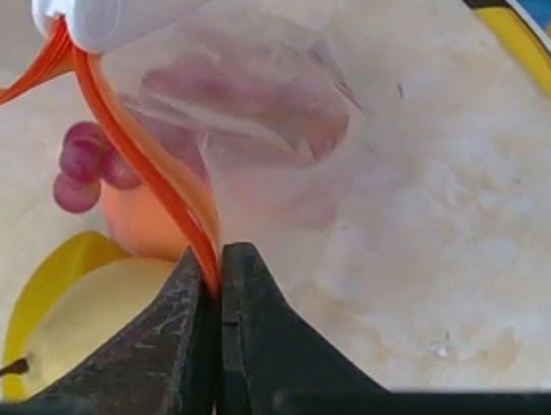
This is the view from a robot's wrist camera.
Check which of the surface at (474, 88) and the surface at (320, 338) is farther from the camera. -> the surface at (474, 88)
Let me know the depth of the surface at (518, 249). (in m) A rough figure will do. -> 0.35 metres
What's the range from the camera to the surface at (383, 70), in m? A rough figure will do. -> 0.37 metres
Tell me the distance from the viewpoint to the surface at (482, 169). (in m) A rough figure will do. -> 0.36 metres
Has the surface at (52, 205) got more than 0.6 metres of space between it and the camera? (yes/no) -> no
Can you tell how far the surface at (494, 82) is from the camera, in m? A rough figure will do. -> 0.36 metres
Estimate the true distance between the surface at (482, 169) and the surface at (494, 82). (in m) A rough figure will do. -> 0.04 metres
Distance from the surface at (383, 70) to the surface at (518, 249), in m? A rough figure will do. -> 0.10 metres
